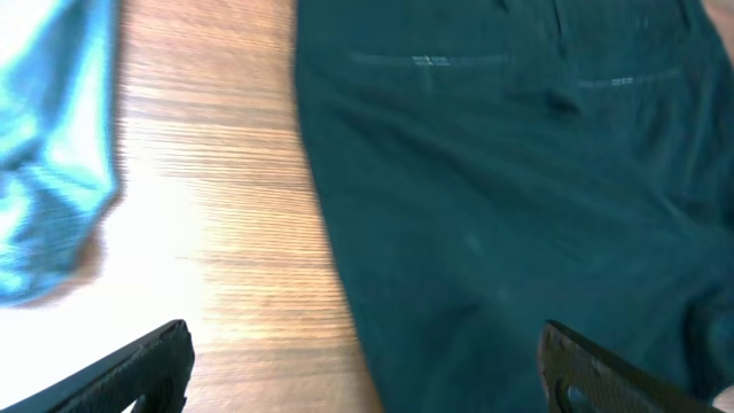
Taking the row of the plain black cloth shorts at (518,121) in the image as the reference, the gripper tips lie below it.
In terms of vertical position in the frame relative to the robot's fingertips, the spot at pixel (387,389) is further down.
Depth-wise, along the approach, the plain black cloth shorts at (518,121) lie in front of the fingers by 250mm.
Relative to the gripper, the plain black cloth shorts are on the right.
